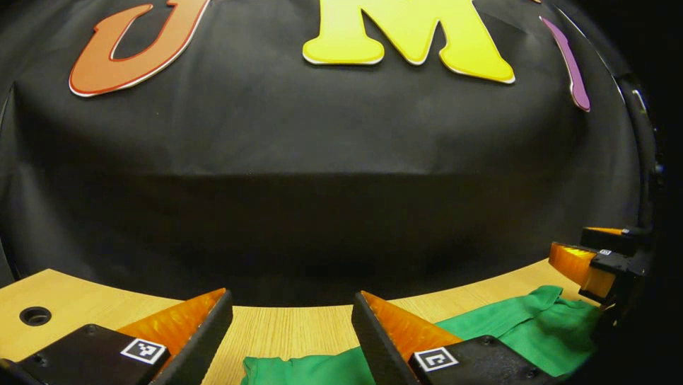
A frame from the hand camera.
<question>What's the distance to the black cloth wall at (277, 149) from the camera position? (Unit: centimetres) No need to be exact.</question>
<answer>24 cm</answer>
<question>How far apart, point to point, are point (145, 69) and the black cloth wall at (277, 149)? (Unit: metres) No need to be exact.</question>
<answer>0.26 m</answer>
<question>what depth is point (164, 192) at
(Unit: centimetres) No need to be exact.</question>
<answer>23 cm</answer>
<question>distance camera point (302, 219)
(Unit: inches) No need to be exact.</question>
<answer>11 in</answer>
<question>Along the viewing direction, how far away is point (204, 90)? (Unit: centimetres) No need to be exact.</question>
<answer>22 cm</answer>
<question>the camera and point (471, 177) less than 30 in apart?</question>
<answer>yes</answer>
